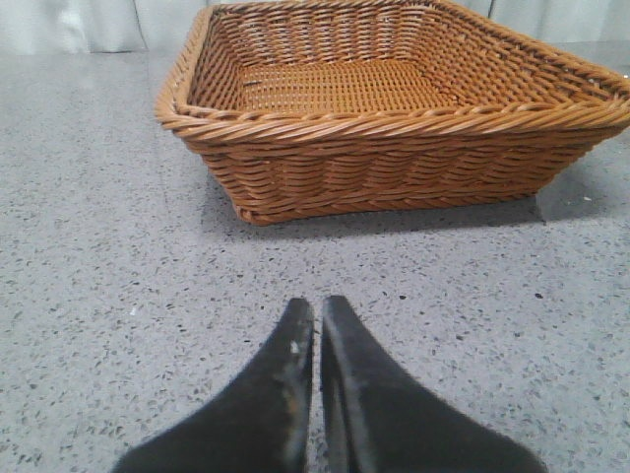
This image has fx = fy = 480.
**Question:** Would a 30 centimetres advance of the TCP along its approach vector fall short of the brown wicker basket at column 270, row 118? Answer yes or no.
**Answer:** No

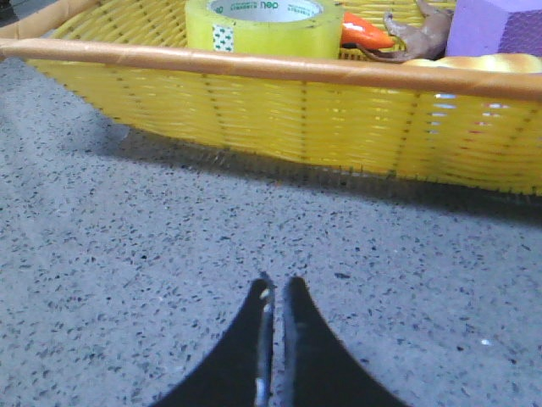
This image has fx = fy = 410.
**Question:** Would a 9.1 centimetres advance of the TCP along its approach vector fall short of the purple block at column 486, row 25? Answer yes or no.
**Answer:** Yes

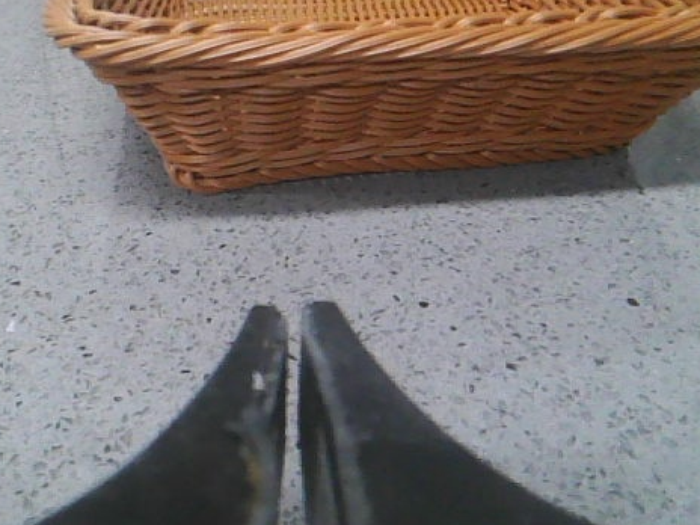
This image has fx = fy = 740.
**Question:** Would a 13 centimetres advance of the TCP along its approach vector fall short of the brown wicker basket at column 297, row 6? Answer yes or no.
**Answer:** Yes

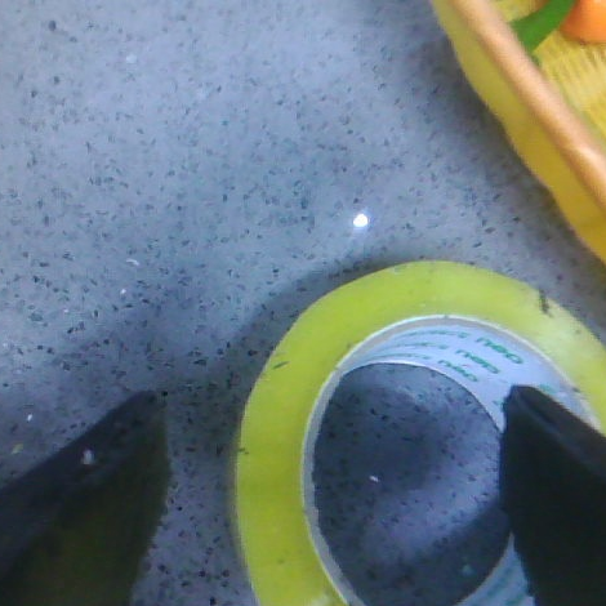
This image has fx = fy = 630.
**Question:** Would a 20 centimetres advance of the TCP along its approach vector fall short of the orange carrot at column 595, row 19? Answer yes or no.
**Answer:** No

